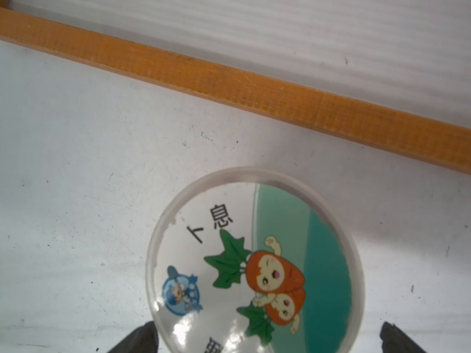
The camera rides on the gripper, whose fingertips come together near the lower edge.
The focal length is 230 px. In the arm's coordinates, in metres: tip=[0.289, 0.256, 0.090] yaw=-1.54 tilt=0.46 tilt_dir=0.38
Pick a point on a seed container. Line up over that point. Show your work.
Seed container: at (253, 283)
Where the gripper would land: (268, 339)
Error right in the picture ≈ -0.004 m
Error up in the picture ≈ 0.024 m
Picture right, in the arm's axes = (cos(yaw), sin(yaw)) = (cos(-1.54), sin(-1.54)) = (0.031, -1.000)
Picture up, in the arm's axes = (-sin(yaw), cos(yaw)) = (1.000, 0.031)
Move = error right × picture right + error up × picture up = -0.004 × (0.031, -1.000) + 0.024 × (1.000, 0.031) = (0.024, 0.005) m
Target = tip + move = (0.289, 0.256) + (0.024, 0.005) = (0.313, 0.261) m
Length of the move = √(0.024² + 0.005²) = 0.025 m
Lined up to begin with (within 0.02 m)? 0.025 ≥ 0.02, so no
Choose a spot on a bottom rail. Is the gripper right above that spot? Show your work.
Bottom rail: at (303, 104)
Where the gripper would land: (268, 339)
Error right in the picture ≈ 0.011 m
Error up in the picture ≈ 0.109 m
Picture right, in the arm's axes = (cos(yaw), sin(yaw)) = (cos(-1.54), sin(-1.54)) = (0.031, -1.000)
Picture up, in the arm's axes = (-sin(yaw), cos(yaw)) = (1.000, 0.031)
Move = error right × picture right + error up × picture up = 0.011 × (0.031, -1.000) + 0.109 × (1.000, 0.031) = (0.109, -0.008) m
Target = tip + move = (0.289, 0.256) + (0.109, -0.008) = (0.398, 0.248) m
Length of the move = √(0.109² + (-0.008)²) = 0.109 m
Lined up (within 0.02 m)? 0.109 ≥ 0.02, so no
